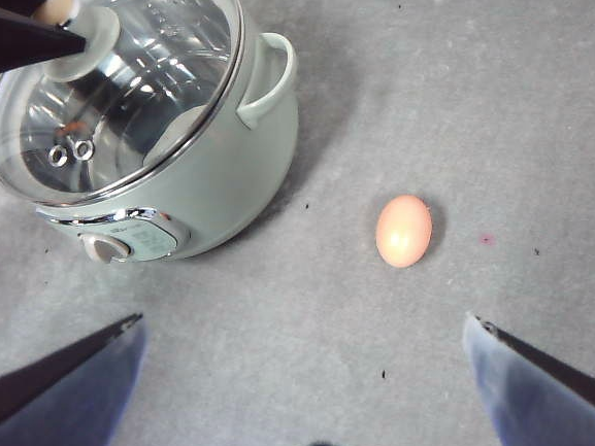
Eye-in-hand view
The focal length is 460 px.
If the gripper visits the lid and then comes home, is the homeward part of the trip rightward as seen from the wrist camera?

yes

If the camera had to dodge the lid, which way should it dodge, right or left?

right

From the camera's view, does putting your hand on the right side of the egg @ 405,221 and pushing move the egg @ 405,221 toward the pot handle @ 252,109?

yes

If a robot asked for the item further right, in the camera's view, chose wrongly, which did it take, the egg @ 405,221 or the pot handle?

the pot handle

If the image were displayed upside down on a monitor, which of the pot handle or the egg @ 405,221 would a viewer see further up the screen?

the egg

